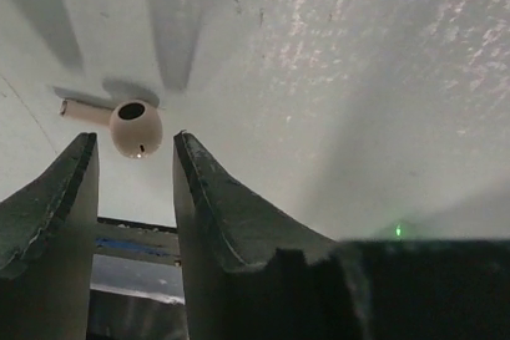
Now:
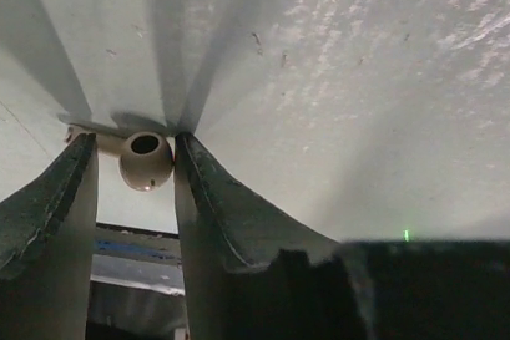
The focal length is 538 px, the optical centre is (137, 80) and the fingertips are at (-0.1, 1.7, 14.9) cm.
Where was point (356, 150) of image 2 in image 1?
[335, 118]
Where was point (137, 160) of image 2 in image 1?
[125, 125]
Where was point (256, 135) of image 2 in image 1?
[241, 103]
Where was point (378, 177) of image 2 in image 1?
[359, 149]
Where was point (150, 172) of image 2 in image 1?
[139, 137]
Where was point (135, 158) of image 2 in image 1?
[122, 124]
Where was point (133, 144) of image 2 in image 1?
[120, 112]
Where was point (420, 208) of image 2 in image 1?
[403, 185]
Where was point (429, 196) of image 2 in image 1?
[409, 170]
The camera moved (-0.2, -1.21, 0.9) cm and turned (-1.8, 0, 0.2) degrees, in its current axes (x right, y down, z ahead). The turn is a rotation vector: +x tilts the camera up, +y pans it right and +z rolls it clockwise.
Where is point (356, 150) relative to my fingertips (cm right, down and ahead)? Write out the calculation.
Match in image 1: (335, 118)
Lens distortion: small
Without the rotation = (335, 118) rotated by (1.8, 0, -0.2) degrees = (335, 100)
Parallax in y = 100 − 150 = -50 px
Pixels from centre = 100 − 80 = 20 px
Depth = (focal length × move down − pixels from centre × move ahead) / parallax = (538 × (-1.21) − 20 × 0.9) / (-50) = (-650.98 − 18) / (-50) = -668.98 / (-50) = 13.4 cm
Right of the camera = (x − centre x) × depth / focal length = (356 − 137) × 13.4 / 538 = 5.5 cm
Down from the camera = (y − centre y) × depth / focal length = (150 − 80) × 13.4 / 538 = 1.7 cm
From the fingertips = (right, down, depth) − fingertips = (5.5, 1.7, 13.4) − (-0.1, 1.7, 14.9) = (5.6, 0.0, -1.5) cm
Between the fingers? no
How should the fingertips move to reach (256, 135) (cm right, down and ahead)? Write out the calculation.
Match in image 1: (241, 103)
Lens distortion: small
Without the rotation = (241, 103) rotated by (1.8, 0, -0.2) degrees = (241, 86)
Parallax in y = 86 − 135 = -49 px
Pixels from centre = 86 − 80 = 6 px
Depth = (focal length × move down − pixels from centre × move ahead) / parallax = (538 × (-1.21) − 6 × 0.9) / (-49) = (-650.98 − 5.4) / (-49) = -656.38 / (-49) = 13.4 cm
Right of the camera = (x − centre x) × depth / focal length = (256 − 137) × 13.4 / 538 = 3.0 cm
Down from the camera = (y − centre y) × depth / focal length = (135 − 80) × 13.4 / 538 = 1.4 cm
From the fingertips = (right, down, depth) − fingertips = (3.0, 1.4, 13.4) − (-0.1, 1.7, 14.9) = (3.1, -0.3, -1.5) cm
Between the fingers? maybe
